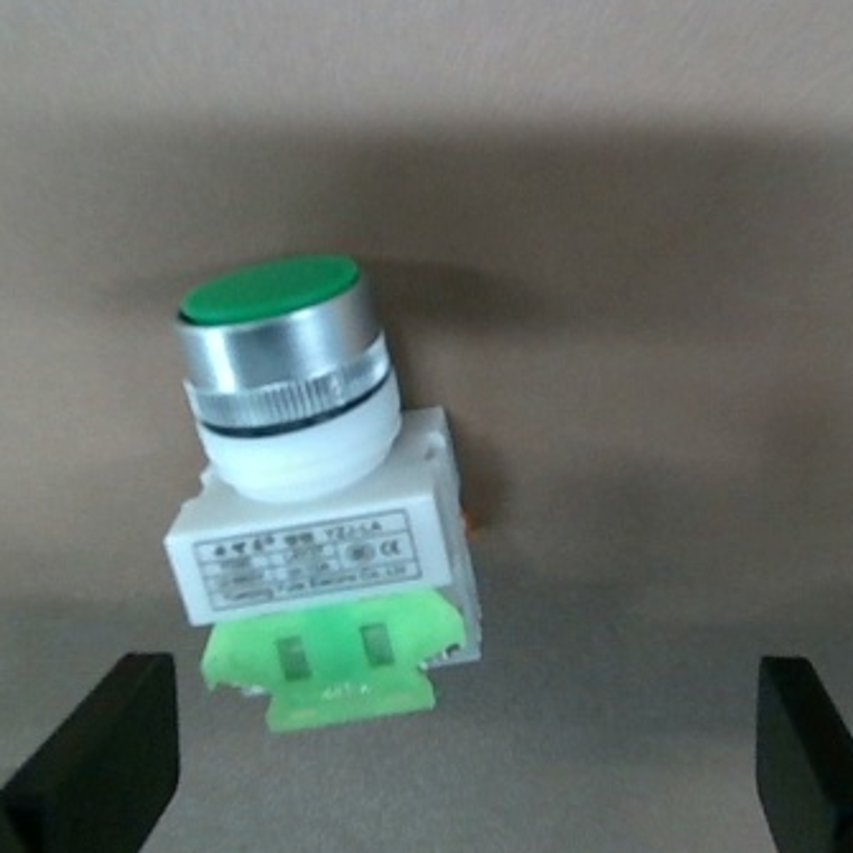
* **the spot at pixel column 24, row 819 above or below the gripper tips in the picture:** below
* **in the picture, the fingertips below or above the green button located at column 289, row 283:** below
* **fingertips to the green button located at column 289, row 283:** 77 mm
